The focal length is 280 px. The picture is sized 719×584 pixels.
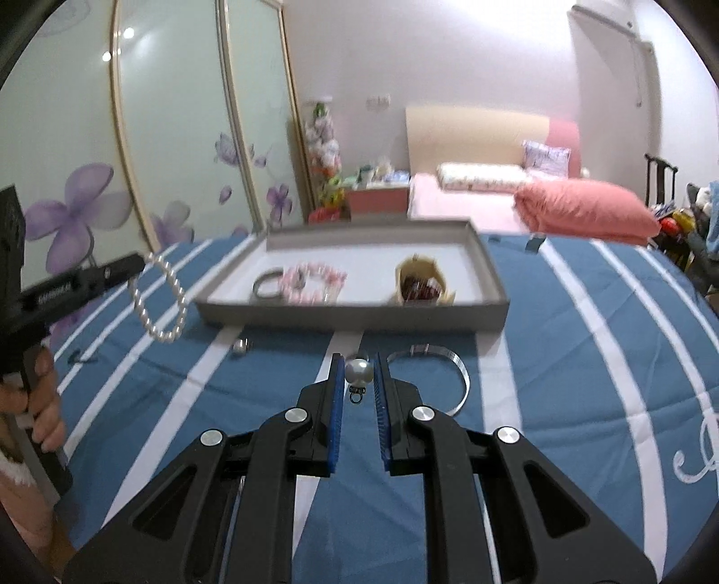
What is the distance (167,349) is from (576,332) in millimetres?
438

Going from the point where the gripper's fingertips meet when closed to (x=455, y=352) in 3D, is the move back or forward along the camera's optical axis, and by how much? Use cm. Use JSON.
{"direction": "forward", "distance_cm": 9.0}

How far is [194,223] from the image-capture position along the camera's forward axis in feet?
3.647

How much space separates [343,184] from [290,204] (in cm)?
43.2

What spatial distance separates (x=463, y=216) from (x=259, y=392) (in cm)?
129.6

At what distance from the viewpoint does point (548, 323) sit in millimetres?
226

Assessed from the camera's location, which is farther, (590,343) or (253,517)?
(590,343)

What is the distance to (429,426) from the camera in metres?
0.070

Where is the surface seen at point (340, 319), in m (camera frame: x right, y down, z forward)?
(-0.017, 0.025, 0.249)

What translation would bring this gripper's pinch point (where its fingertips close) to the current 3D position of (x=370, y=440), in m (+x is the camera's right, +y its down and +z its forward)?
(0.007, 0.062, 0.036)

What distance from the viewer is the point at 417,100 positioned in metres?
1.725

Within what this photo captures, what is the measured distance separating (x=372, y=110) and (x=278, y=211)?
1085 mm

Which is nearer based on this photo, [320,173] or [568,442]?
[568,442]

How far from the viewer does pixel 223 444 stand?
0.061 meters

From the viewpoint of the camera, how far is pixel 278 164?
1.770 meters

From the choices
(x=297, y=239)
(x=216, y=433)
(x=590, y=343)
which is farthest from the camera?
(x=297, y=239)

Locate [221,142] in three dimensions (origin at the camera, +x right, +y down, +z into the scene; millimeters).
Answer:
(-742, -805, 1209)

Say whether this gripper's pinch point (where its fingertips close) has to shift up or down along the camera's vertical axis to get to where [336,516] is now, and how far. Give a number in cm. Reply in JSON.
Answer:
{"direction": "down", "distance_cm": 9.4}

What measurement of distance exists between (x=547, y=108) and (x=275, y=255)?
7.822ft

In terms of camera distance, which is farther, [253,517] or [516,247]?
[516,247]

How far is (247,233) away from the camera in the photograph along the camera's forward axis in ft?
5.051

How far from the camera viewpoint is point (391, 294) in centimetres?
29.8

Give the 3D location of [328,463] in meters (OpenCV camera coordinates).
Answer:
(-0.008, 0.046, 0.064)

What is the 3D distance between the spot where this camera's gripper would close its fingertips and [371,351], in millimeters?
107

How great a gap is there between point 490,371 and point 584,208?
1104 mm

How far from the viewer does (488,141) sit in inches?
67.56

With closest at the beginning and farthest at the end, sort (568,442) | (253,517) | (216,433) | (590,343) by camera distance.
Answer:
(253,517) < (216,433) < (568,442) < (590,343)
